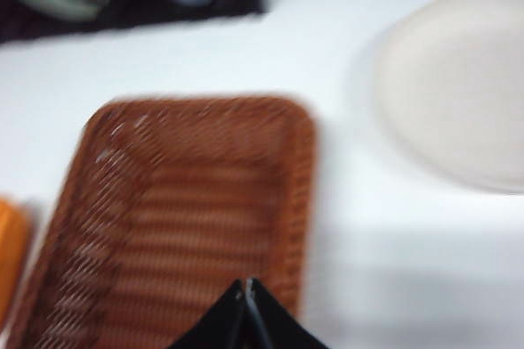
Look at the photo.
Query: Which vertical adjustment, up or down in the camera picture, aims the jaws straight at the white plate @ <453, 93>?
Result: up
Query: how far in front of the tool tip is the white plate @ <453, 93>, along the approach
In inches, please.
Result: 9.6 in
Query: lateral offset of the white plate @ <453, 93> from the gripper fingers, in inches?
Result: right 6.7 in
Query: Tell me whether the jaws would still fall short of the basket @ <178, 241> once pushed 13 in along their axis. Return a boolean.
Result: false
